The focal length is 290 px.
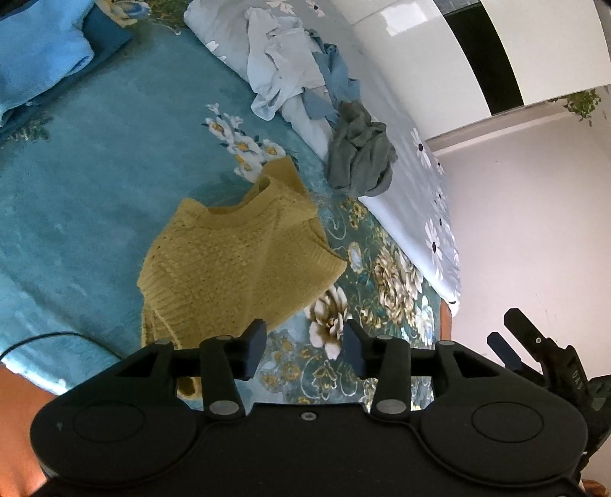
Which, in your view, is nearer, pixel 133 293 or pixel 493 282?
pixel 133 293

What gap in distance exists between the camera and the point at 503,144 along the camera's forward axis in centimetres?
266.9

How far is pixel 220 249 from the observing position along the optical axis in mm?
352

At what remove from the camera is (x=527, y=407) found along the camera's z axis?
0.05 meters

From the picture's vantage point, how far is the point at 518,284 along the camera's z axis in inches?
74.65

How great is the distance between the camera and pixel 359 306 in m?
0.69

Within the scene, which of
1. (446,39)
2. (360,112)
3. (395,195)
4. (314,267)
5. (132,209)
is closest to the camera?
(132,209)

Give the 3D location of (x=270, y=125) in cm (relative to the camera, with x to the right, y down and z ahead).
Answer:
(-9.0, -29.4, 59.5)

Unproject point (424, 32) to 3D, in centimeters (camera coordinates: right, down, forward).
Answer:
(70.3, -137.6, 125.8)

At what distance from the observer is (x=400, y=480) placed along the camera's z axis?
0.125 ft

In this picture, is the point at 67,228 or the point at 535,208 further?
the point at 535,208

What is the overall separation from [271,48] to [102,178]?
0.50 m

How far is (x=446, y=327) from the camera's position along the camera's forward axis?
1.20m

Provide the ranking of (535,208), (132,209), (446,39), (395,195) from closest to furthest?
(132,209) → (395,195) → (446,39) → (535,208)

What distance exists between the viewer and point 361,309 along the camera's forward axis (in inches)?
27.17

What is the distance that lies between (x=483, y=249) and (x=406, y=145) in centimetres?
164.0

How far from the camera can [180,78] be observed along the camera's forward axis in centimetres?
42.6

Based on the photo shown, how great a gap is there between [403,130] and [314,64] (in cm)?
72.3

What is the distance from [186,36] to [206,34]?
4.9cm

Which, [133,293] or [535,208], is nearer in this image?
[133,293]

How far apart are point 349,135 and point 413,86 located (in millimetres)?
1392

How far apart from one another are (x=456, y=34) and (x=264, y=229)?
1828mm

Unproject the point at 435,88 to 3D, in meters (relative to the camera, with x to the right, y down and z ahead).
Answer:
(0.858, -1.140, 1.579)
